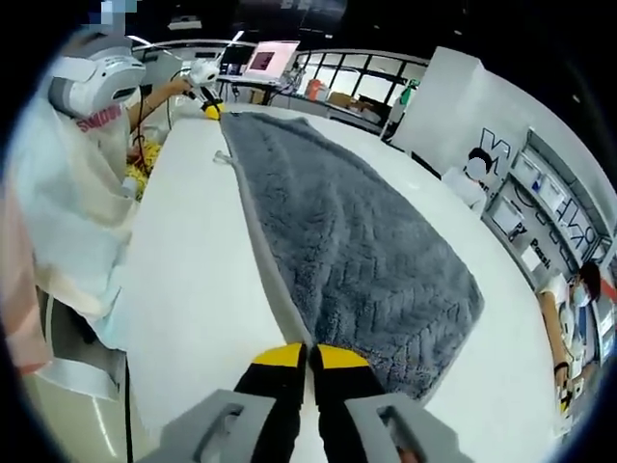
**Question:** Taking 60 centimeters as the threshold, is the spot at pixel (354,214) beyond it from the camera?
a. Yes b. No
**Answer:** b

**Question:** Taking 40 centimeters as the threshold, is the spot at pixel (382,282) beyond it from the camera?
a. No b. Yes
**Answer:** a

**Question:** Taking 9 centimeters as the threshold, is the spot at pixel (147,278) beyond it from the camera?
a. Yes b. No
**Answer:** a

**Question:** Taking 50 centimeters as the threshold, is the spot at pixel (401,165) beyond it from the camera?
a. Yes b. No
**Answer:** a

**Question:** Taking 20 centimeters as the threshold, is the spot at pixel (304,409) beyond it from the camera?
a. No b. Yes
**Answer:** a

